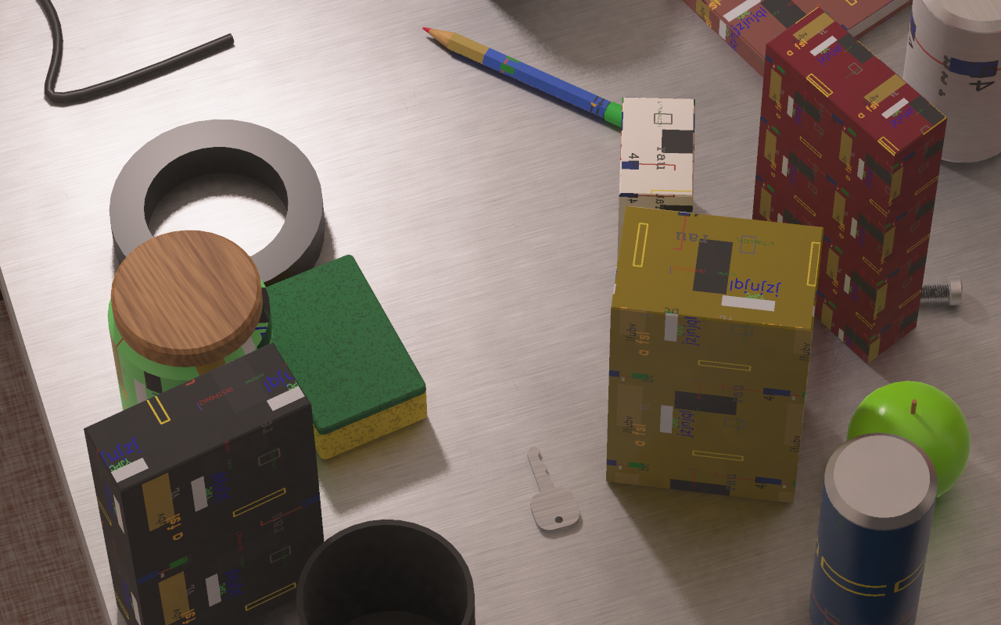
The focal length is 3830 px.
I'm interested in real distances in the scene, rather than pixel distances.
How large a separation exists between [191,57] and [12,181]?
12.3cm

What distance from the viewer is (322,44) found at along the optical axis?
210.3cm

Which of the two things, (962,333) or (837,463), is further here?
(962,333)

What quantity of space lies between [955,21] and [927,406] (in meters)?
0.204

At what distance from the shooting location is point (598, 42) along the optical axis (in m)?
2.103

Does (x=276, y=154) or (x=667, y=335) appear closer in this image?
(x=667, y=335)

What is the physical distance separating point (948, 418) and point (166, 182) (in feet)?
1.444

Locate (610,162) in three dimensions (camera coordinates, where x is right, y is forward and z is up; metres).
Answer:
(0.059, 2.058, 0.081)

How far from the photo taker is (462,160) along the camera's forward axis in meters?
2.059

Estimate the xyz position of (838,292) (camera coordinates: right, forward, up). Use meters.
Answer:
(0.173, 1.963, 0.010)

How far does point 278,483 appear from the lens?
1815 mm

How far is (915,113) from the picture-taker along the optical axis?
1844 millimetres

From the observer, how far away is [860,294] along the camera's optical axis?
194.5 cm

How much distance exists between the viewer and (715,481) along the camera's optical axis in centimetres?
193.2

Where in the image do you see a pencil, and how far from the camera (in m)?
[529,75], 2.078 m

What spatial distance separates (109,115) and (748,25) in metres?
0.351

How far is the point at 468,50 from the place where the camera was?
82.25 inches
